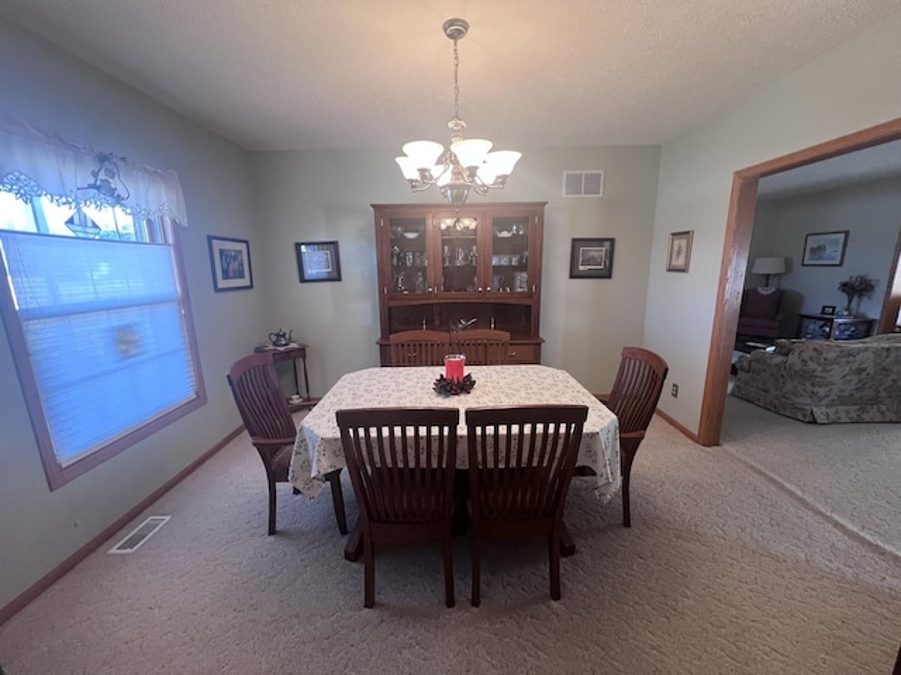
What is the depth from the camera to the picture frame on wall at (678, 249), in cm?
309.8
